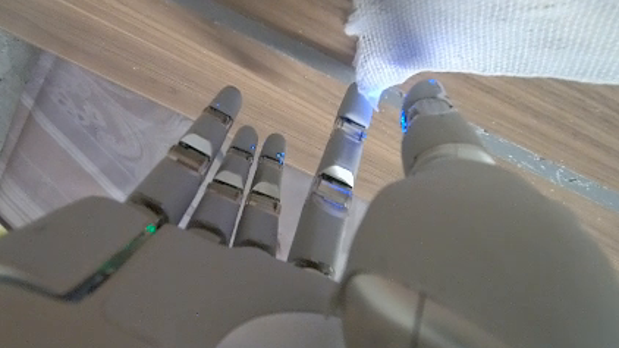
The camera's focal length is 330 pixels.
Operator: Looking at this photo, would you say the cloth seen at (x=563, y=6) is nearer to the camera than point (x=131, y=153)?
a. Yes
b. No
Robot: a
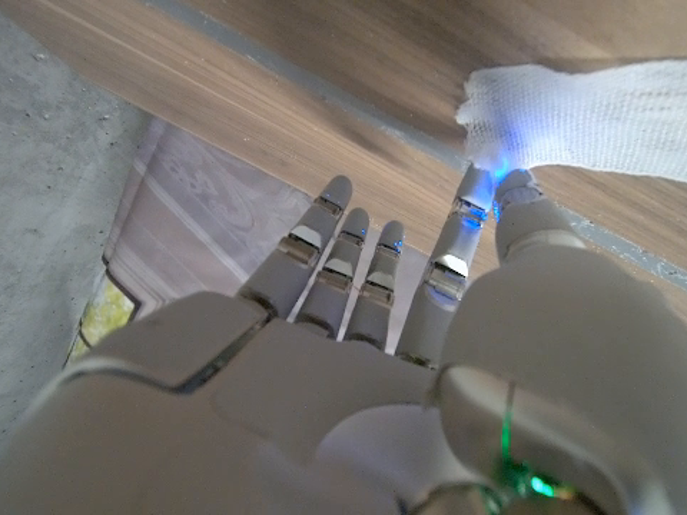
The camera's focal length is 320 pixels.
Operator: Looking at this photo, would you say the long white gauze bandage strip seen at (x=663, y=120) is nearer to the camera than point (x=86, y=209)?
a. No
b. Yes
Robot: b
